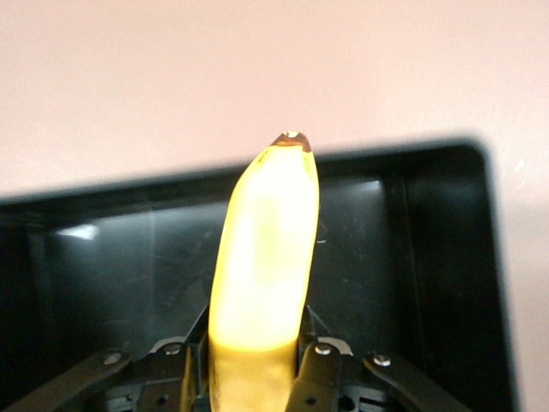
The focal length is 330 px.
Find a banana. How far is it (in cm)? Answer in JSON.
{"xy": [263, 258], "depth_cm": 11.8}
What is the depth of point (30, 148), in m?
0.267
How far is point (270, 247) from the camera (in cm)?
11.7
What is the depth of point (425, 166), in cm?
22.7
